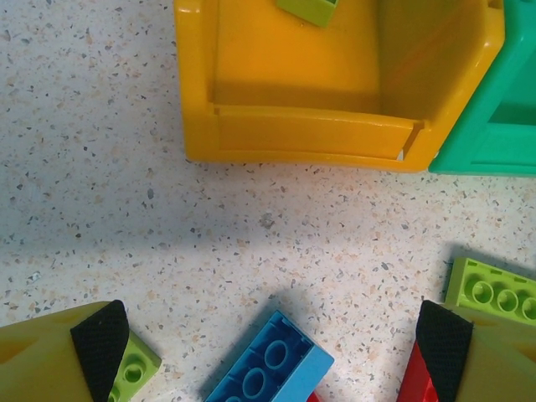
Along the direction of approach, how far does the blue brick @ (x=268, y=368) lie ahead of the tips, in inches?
Approx. 1.3 in.
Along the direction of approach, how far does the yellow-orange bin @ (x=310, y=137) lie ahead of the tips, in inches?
Approx. 3.1 in.
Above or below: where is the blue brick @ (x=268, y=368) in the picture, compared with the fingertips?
In the picture, the blue brick @ (x=268, y=368) is below the fingertips.
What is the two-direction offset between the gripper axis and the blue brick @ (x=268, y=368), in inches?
It's 0.1 in to the left and 2.6 in down in the gripper's frame.
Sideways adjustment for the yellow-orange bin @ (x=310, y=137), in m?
0.017 m to the right, approximately.
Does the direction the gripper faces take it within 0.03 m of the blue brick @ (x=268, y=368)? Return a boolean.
false
